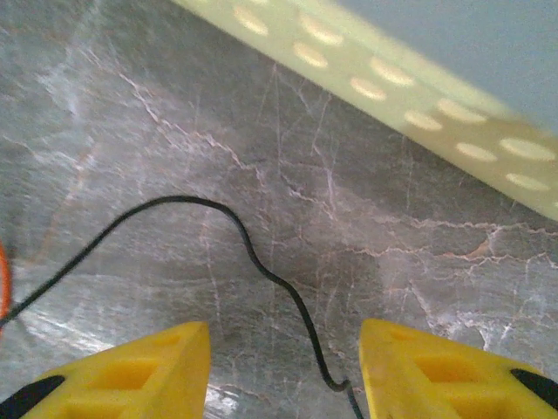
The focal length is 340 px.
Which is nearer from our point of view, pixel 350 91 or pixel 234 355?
pixel 350 91

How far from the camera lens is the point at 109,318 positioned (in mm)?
100

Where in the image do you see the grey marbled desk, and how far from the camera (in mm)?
[174,131], 97 mm

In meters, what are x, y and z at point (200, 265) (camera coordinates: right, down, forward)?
(-0.024, 0.017, 0.100)

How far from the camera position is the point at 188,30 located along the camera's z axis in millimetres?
95

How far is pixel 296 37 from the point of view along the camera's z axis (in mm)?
66

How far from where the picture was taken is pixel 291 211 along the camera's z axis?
0.101 metres

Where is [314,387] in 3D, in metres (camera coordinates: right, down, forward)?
(0.010, 0.056, 0.105)

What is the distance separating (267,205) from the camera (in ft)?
0.328

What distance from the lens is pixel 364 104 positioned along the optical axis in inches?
3.42

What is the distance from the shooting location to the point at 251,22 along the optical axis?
0.235 ft

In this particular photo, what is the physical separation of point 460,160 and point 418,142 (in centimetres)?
1.6

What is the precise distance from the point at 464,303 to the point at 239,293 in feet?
0.230

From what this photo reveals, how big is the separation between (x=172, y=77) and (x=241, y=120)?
23 millimetres

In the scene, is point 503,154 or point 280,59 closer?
point 503,154

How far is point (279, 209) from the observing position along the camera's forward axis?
0.329 feet

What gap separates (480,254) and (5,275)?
14.1 cm

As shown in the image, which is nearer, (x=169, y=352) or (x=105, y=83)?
(x=169, y=352)
